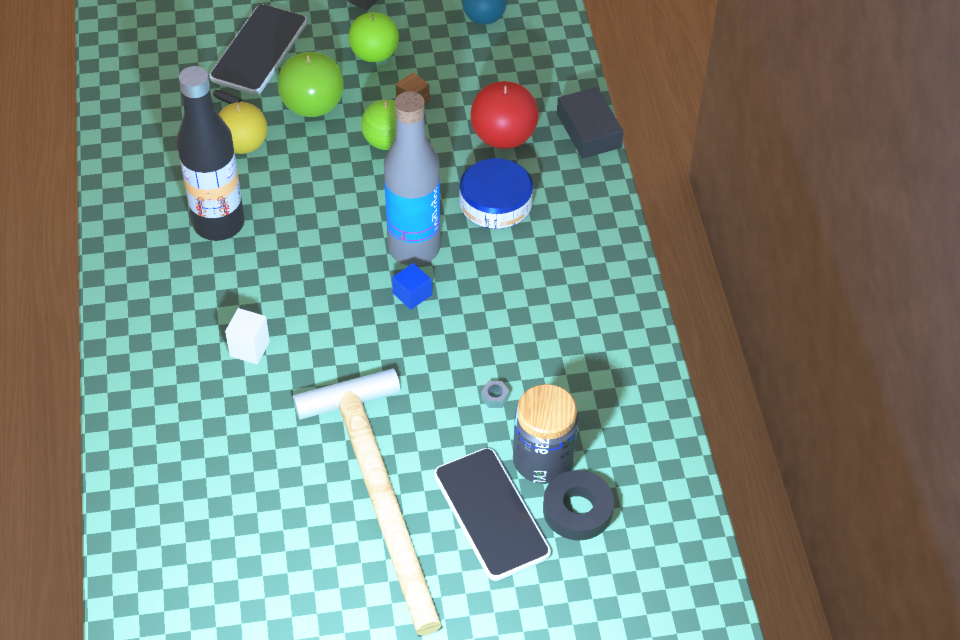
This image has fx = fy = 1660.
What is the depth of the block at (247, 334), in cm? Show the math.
Real span ≈ 5.2 cm
Edges: (240, 358), (254, 313)
Apparent span = √((254 − 240)² + (358 − 313)²) = 47 px
Distance = focal length × real span ÷ apparent span = 1660 × 5.2 ÷ 47 = 183.7 cm
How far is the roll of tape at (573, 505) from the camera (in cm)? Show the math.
Real span ≈ 7.0 cm
Edges: (543, 505), (613, 505)
Apparent span = 613 − 543 = 70 px
Distance = focal length × real span ÷ apparent span = 1660 × 7.0 ÷ 70 = 166.0 cm
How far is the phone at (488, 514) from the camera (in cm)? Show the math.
Real span ≈ 6.8 cm
Edges: (462, 529), (520, 498)
Apparent span = √((520 − 462)² + (529 − 498)²) = 66 px
Distance = focal length × real span ÷ apparent span = 1660 × 6.8 ÷ 66 = 171.0 cm
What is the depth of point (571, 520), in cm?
165.1
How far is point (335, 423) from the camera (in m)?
1.741
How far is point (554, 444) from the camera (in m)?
1.635
